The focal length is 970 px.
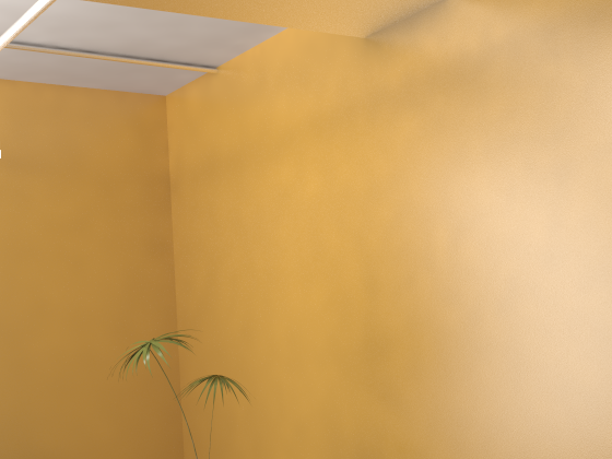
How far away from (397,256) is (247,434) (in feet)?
8.72

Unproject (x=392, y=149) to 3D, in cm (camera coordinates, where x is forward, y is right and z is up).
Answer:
(716, 65, 60)

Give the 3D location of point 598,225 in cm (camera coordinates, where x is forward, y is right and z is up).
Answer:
(560, 171, 2)

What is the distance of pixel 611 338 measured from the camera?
5.52m

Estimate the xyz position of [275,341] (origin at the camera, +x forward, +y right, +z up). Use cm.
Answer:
(845, -26, -97)

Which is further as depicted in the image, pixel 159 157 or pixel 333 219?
pixel 159 157

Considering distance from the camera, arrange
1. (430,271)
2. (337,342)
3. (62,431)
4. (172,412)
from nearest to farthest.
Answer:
(430,271) < (337,342) < (62,431) < (172,412)

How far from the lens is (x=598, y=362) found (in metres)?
5.60

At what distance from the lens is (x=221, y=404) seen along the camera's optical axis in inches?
363

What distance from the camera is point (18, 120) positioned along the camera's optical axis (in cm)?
933

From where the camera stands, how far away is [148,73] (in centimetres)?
943

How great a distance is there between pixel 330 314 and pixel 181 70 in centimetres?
307

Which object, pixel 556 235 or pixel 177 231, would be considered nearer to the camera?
pixel 556 235

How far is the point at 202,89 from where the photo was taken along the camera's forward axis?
378 inches

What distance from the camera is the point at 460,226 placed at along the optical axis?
21.5ft

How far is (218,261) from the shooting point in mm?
9302

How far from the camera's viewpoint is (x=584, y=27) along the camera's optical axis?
569 cm

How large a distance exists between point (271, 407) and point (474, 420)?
2.51 metres

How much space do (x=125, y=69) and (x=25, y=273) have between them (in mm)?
2130

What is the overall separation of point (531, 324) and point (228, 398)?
152 inches

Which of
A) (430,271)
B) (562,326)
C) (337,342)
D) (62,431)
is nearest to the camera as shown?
(562,326)

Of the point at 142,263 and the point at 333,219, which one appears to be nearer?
the point at 333,219

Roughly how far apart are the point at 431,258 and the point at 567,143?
1.42 metres
